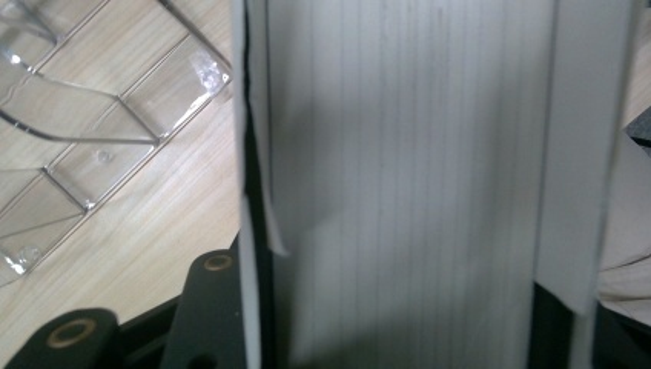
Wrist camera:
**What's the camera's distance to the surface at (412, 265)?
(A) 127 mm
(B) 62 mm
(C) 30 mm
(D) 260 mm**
(B)

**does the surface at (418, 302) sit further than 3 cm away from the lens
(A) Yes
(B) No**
(A)

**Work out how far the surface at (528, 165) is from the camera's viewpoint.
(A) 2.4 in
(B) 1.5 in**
(A)

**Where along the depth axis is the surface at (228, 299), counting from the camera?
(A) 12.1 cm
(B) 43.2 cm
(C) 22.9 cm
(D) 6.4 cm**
(D)

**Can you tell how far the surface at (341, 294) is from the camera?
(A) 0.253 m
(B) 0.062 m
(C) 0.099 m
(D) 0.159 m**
(B)

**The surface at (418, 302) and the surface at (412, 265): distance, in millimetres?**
7 mm

